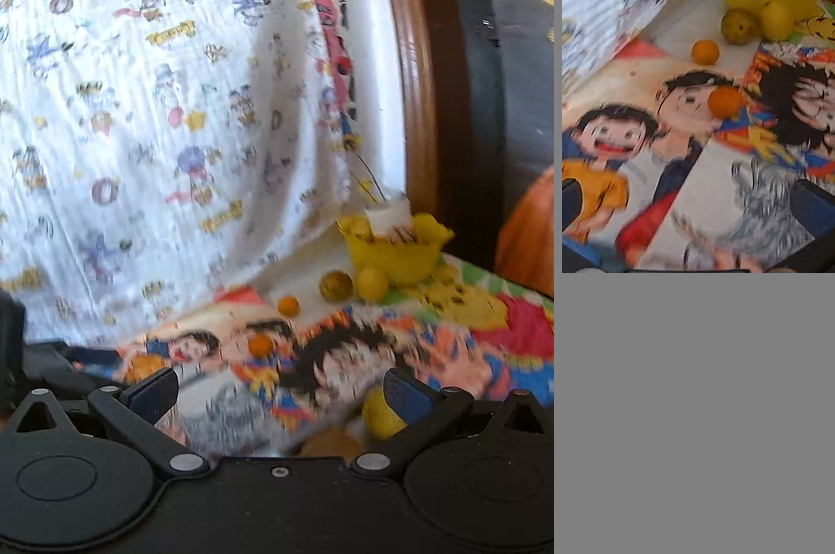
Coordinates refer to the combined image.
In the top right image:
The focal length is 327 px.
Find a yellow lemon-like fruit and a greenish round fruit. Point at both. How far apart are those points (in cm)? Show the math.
Yellow lemon-like fruit: pixel (777, 20), depth ≈ 44.5 cm
Greenish round fruit: pixel (738, 27), depth ≈ 43.0 cm
Gap in the image plane ≈ 6.1 cm
Depth gap = 44.5 − 43.0 = 1.5 cm
Total distance = √(gap in the image plane² + depth gap²) = √(6.1² + 1.5²) = 6.3 cm
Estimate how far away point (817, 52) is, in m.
0.444
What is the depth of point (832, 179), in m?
0.254
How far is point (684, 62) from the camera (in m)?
0.403
